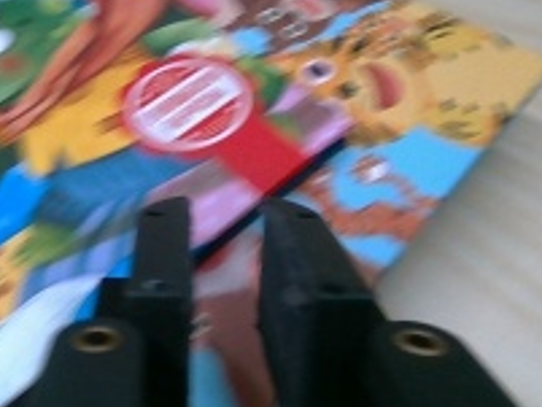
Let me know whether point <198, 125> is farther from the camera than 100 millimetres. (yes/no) yes
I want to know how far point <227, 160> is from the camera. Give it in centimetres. 14.9 centimetres
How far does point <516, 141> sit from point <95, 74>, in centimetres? 13.2 centimetres
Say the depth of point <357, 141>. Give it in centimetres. 15.7 centimetres
